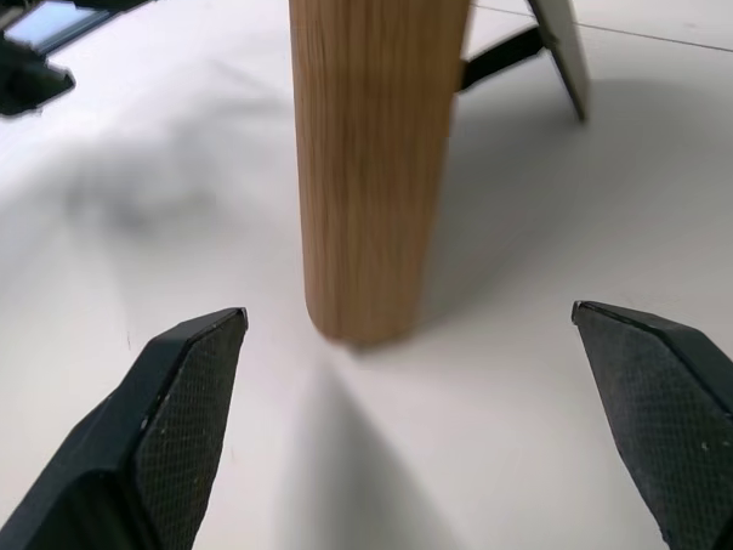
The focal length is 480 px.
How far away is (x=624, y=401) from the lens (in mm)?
83

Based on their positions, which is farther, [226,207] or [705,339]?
[226,207]

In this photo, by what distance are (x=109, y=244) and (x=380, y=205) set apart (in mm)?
155

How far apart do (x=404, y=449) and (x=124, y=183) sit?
0.656 feet

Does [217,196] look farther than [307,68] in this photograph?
Yes

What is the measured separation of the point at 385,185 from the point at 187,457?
2.65 inches

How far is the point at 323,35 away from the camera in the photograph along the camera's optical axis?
9.2 cm

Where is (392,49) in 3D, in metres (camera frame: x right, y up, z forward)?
(0.005, 0.043, 0.091)

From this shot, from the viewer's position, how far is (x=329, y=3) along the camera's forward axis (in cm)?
8.8

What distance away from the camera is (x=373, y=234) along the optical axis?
0.115 meters

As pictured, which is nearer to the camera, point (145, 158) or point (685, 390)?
point (685, 390)

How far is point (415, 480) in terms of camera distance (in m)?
0.114

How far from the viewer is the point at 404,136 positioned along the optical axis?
0.102 meters

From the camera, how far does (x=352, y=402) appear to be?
13.1cm

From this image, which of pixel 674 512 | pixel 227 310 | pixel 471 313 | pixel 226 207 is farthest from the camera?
pixel 226 207

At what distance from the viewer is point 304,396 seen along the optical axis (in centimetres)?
13.5

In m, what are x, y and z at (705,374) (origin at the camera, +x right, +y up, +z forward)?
(0.048, -0.014, 0.067)

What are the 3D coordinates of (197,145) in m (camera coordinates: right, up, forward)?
(-0.088, 0.067, 0.247)

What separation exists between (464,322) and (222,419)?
0.075 meters

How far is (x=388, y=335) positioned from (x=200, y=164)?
0.492ft

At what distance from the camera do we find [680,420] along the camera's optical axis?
2.71 inches

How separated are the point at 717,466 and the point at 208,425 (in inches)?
2.90

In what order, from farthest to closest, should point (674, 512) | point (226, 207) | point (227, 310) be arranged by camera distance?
point (226, 207), point (227, 310), point (674, 512)
